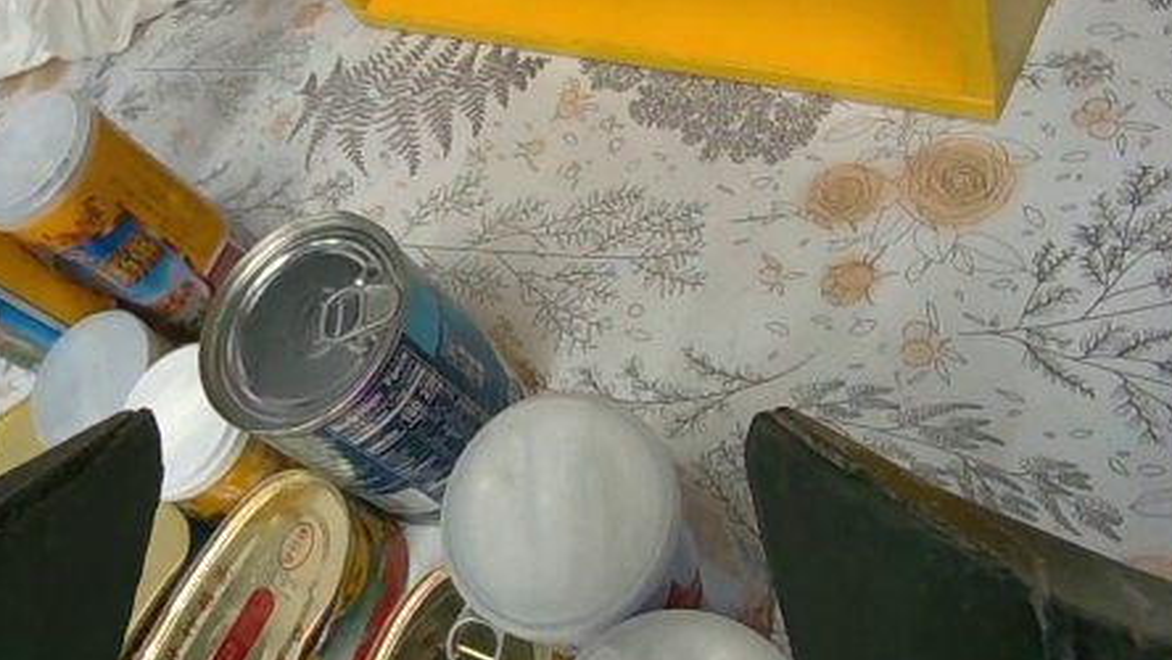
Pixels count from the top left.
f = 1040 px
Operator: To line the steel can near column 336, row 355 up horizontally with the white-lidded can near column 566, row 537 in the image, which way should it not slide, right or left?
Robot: Left
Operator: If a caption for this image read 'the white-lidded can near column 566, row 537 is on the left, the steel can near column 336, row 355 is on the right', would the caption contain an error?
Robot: Yes
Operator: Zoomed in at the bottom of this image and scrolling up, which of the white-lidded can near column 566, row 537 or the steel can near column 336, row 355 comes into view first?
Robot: The white-lidded can
